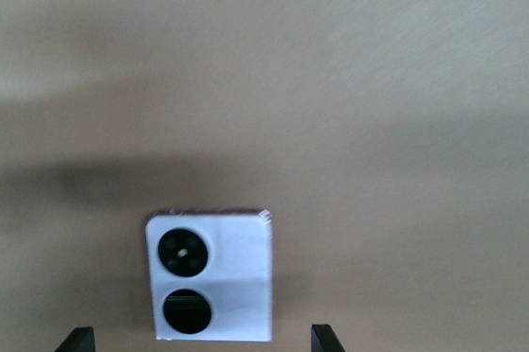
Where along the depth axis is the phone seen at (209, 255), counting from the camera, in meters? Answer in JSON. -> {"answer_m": 0.216}
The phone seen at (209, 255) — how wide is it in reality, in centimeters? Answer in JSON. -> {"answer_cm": 7.3}
